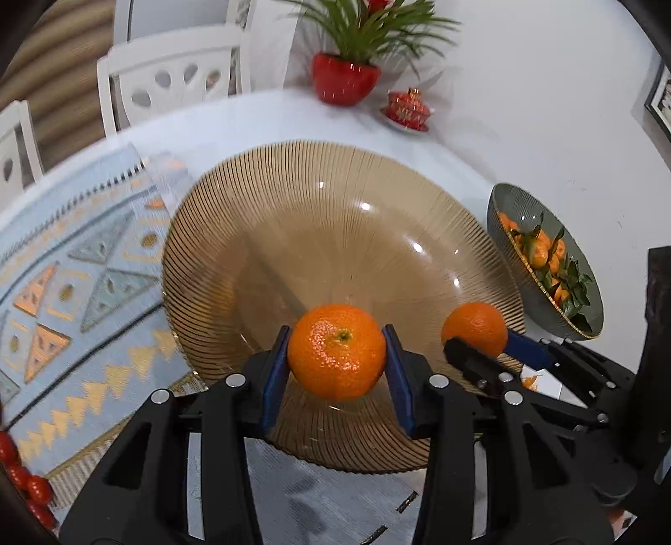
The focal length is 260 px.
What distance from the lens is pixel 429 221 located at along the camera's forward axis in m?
0.264

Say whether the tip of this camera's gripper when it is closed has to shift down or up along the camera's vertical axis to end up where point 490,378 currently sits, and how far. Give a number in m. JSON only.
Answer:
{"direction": "down", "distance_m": 0.021}

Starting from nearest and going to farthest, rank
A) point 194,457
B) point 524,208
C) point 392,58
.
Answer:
point 194,457 < point 524,208 < point 392,58

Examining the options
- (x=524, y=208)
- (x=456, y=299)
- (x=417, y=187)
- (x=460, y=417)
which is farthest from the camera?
(x=524, y=208)

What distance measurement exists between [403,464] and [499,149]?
23.12 inches

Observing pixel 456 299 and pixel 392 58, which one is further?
pixel 392 58

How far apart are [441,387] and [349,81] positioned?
556 millimetres

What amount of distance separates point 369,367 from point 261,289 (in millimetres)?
119

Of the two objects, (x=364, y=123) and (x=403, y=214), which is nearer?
(x=403, y=214)

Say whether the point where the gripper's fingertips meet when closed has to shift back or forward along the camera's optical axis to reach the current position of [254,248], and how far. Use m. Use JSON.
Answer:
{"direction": "forward", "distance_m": 0.068}

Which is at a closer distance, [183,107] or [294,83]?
[183,107]

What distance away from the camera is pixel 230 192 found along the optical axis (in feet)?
0.578

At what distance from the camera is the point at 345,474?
0.129 metres

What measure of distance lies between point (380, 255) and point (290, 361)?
16.8cm

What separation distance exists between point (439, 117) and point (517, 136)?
0.188m

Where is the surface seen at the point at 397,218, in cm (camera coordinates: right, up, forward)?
(6.6, 5.4, 26.6)

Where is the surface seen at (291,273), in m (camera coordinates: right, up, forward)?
(-0.036, -0.004, 0.210)

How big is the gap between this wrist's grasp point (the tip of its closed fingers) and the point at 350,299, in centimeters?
8.4

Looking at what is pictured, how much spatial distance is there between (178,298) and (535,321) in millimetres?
353

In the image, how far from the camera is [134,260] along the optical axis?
173 mm

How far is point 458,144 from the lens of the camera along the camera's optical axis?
498 millimetres

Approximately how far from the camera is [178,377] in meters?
0.140

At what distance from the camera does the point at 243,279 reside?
18.2cm

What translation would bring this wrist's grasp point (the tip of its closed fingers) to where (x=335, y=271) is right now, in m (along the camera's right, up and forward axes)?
(0.001, 0.032, 0.095)

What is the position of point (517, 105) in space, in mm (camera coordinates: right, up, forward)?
(372, 333, 350)

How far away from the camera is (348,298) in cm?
21.3

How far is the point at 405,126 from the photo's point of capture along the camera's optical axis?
18.21 inches
